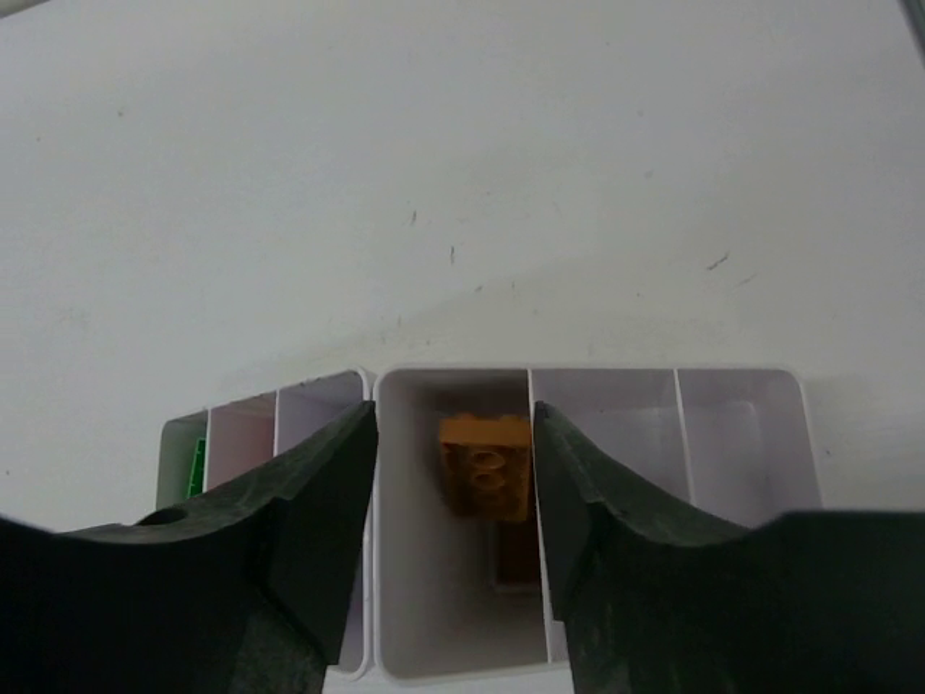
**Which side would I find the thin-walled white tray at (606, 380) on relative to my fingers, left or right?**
Right

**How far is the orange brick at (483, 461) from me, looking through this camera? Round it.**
20 cm

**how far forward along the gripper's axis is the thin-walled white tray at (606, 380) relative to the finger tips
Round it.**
5 cm

